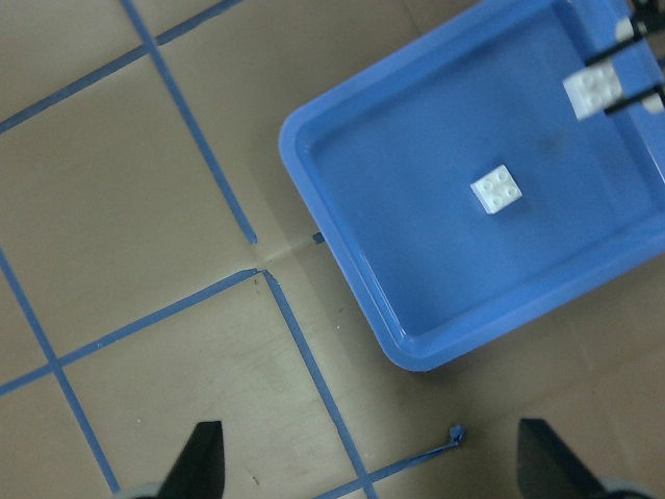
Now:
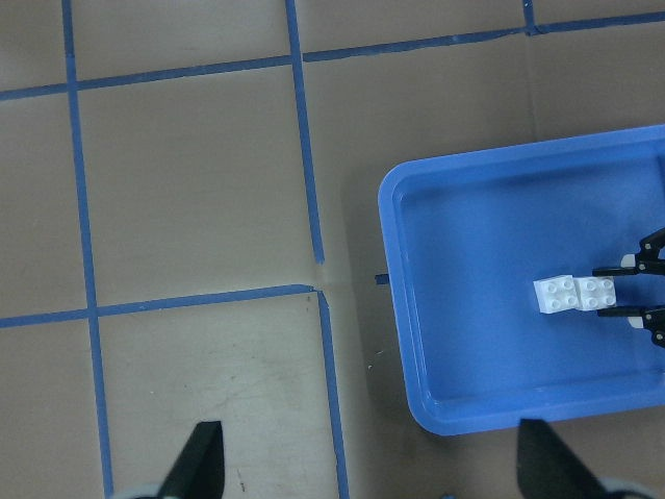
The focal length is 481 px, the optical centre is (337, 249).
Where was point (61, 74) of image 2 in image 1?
out of view
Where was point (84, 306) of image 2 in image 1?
[45, 362]
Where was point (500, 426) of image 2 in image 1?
[479, 342]
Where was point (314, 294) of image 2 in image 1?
[260, 275]
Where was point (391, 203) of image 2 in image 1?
[295, 158]
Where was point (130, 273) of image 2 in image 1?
[76, 317]
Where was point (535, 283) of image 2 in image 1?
[472, 187]
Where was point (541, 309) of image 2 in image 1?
[487, 211]
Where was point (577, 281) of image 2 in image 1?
[510, 170]
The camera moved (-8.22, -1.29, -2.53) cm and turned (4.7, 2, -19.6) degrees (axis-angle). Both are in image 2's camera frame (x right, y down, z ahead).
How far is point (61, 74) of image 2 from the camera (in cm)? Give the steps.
Match in image 1: out of view, so can't triangulate
Depth ≈ 51.5 cm
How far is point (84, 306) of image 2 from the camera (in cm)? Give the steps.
Match in image 1: (45, 362)
Lens distortion: small
With the camera's turn undone = (45, 362) rotated by (-4.7, -2, 19.6) degrees = (-11, 294)
Shift in x = -11 − 84 = -95 px
Pixels from centre = -11 − 337 = -348 px
Depth = (focal length × move right − pixels from centre × move ahead) ÷ shift = (481 × (-8.22) − (-348) × (-2.53)) ÷ (-95) = (-3953.82 − 880.44) ÷ (-95) = -4834.26 ÷ (-95) = 50.9 cm
